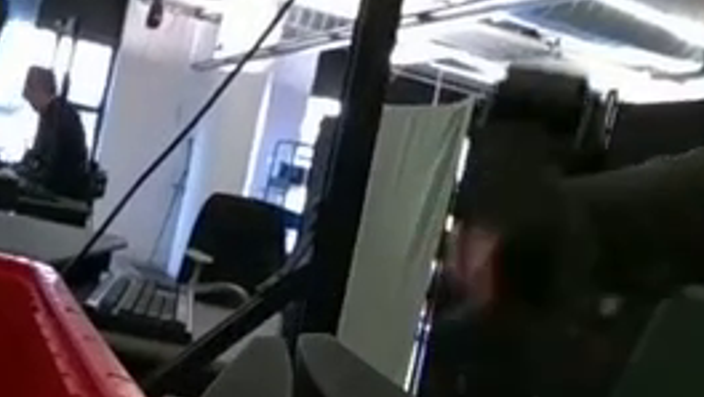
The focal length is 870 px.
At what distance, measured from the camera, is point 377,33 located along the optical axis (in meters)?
0.830

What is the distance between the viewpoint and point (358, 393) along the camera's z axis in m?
0.088

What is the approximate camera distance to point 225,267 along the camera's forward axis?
16.924ft

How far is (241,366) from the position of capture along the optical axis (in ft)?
0.296

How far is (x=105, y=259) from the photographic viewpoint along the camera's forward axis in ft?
4.983

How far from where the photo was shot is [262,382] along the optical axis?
3.49 inches
